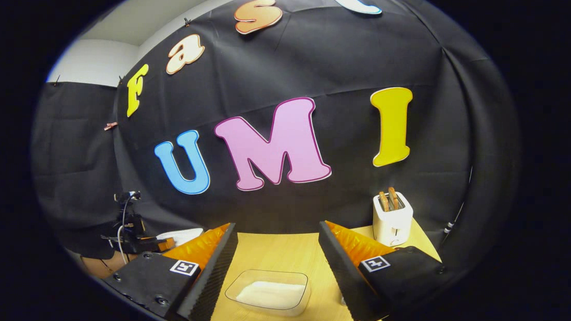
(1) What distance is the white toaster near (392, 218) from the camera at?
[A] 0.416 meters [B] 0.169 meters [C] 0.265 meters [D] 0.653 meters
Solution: A
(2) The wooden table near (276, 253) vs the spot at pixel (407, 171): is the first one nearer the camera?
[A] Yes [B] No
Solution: B
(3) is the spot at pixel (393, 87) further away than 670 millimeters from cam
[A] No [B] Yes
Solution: A
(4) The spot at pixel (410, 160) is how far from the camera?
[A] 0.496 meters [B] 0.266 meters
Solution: A
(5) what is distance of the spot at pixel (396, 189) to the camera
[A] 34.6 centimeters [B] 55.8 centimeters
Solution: B
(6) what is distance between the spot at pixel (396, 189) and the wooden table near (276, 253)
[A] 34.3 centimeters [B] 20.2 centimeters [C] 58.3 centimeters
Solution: C
